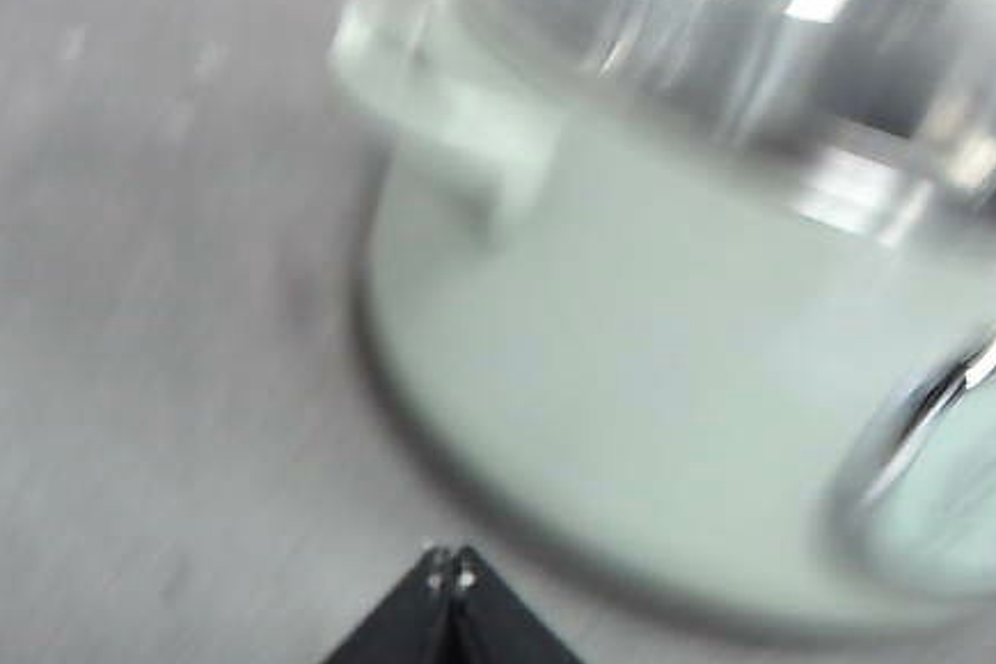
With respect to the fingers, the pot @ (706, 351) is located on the right.
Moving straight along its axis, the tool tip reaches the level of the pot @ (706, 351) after 10.9 centimetres.
